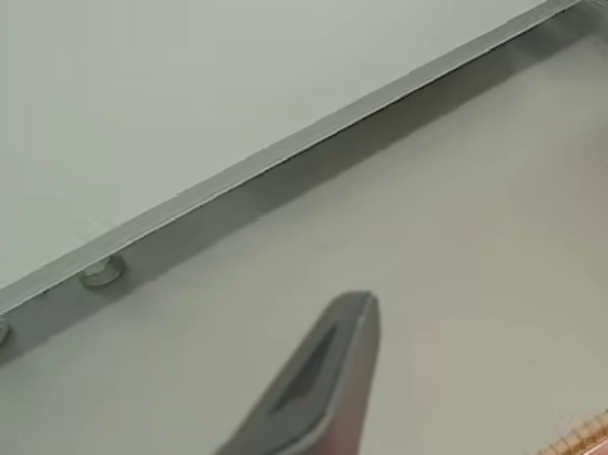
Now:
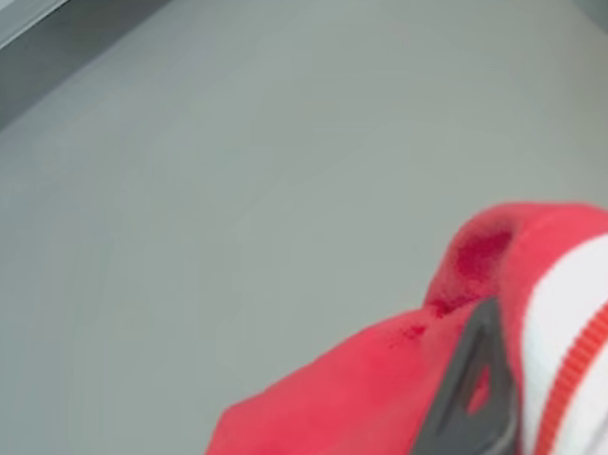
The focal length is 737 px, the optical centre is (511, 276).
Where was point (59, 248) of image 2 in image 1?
[231, 350]
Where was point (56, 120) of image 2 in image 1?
[243, 249]
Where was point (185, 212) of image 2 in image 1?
hidden
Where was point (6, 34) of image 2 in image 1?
[226, 183]
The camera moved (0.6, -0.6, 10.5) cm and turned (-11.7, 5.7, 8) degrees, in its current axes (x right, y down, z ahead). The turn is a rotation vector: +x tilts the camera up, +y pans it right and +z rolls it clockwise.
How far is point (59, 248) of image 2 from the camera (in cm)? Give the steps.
In image 1: (231, 350)
Lens distortion: too large to triangulate
Depth by eye ≈ 45.1 cm
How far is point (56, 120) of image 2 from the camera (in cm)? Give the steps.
In image 1: (243, 249)
Lens distortion: too large to triangulate
Depth by eye ≈ 50.1 cm
